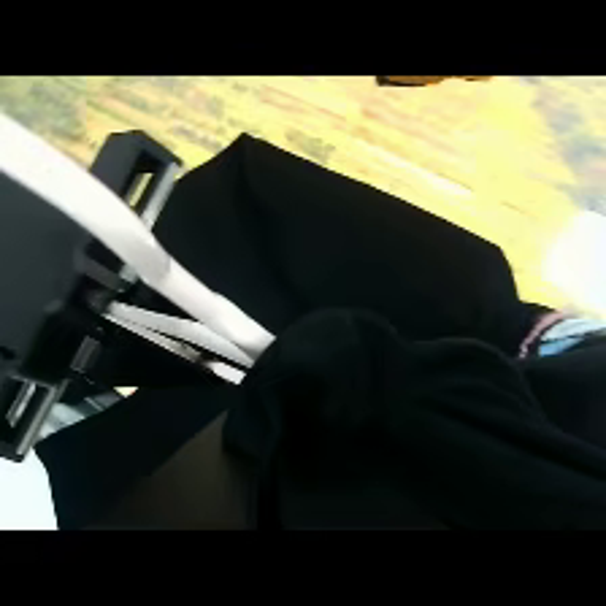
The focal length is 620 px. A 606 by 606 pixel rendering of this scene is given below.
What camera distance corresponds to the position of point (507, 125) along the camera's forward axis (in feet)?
1.500

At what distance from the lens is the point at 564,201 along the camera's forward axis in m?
0.446

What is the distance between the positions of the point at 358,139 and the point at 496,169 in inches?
4.20

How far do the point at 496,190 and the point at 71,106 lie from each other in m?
0.389

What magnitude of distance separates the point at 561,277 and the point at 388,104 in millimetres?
183

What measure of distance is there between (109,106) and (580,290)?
1.378 ft

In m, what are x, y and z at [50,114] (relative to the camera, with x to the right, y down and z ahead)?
(-0.202, -0.210, 0.591)

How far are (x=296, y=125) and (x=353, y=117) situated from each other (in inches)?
1.89

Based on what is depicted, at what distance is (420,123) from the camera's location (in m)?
0.469

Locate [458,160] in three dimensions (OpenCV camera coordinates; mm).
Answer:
(146, -130, 463)

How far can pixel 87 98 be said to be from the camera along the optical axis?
0.573 meters

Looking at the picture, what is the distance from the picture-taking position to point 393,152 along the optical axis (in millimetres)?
482

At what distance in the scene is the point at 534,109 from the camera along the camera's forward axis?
453 millimetres

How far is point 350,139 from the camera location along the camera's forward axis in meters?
0.493

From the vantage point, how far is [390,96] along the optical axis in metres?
0.488

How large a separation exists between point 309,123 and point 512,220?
0.578 feet

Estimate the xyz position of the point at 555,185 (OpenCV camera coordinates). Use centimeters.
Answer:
(21.2, -10.9, 44.9)

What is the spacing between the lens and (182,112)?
534mm
